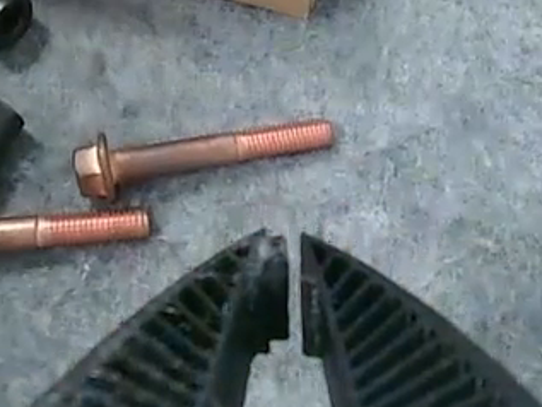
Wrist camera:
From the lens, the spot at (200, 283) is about 4.7 in away.
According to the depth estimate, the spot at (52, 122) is 9.5 in from the camera.
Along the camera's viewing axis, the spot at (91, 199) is 9.2 in out.
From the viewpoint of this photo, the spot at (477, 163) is 9.3 in away.
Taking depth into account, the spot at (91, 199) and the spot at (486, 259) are 4.6 in apart.
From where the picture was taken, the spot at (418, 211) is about 9.2 in away.
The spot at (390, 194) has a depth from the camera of 9.2 in.
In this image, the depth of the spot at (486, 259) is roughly 9.0 in.
